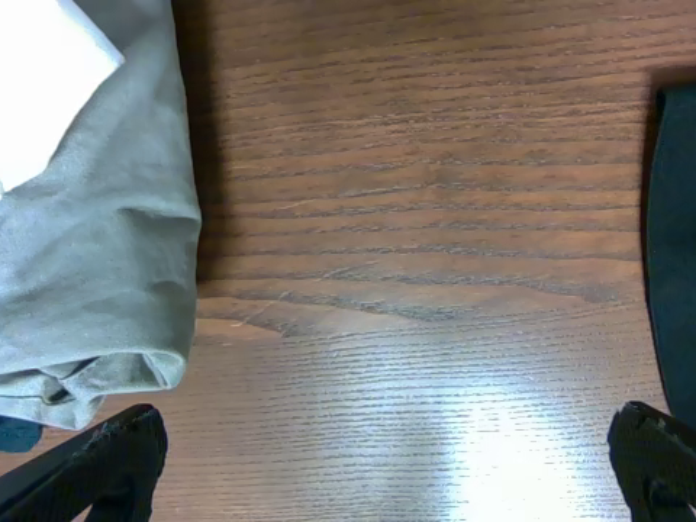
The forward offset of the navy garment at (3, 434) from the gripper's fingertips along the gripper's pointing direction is 11.2 cm.
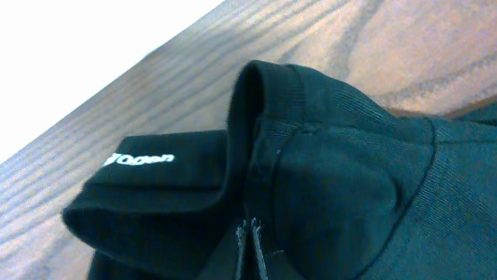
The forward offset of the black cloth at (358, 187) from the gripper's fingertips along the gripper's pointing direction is 1.7 cm.
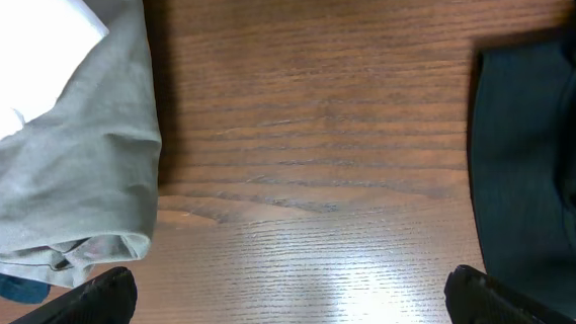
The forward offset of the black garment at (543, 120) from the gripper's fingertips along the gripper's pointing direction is 14.7 cm.
